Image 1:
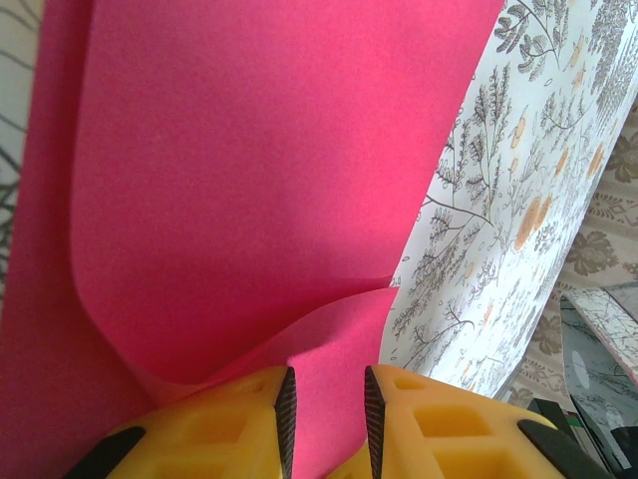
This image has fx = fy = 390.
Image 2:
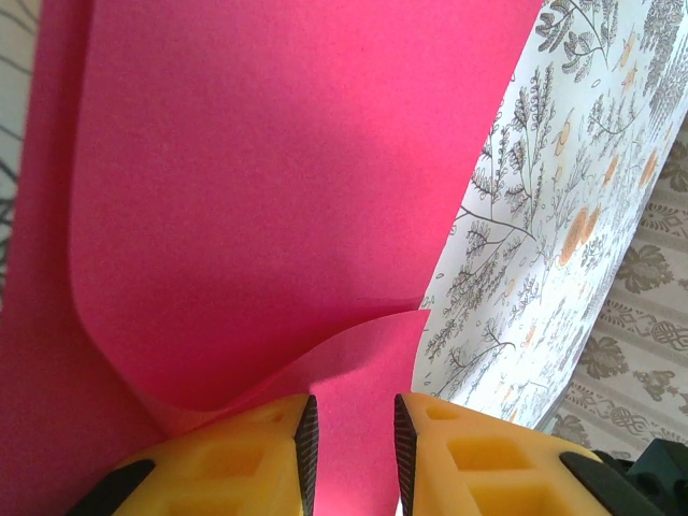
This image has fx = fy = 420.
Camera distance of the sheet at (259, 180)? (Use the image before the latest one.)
2.8 inches
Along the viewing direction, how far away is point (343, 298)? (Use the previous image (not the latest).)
4.1 inches
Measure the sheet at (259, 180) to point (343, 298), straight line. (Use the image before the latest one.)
1.8 inches
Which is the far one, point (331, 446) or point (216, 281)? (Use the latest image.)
point (331, 446)
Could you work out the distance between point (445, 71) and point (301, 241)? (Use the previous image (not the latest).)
2.4 inches
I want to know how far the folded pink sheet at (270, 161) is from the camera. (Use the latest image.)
2.6 inches
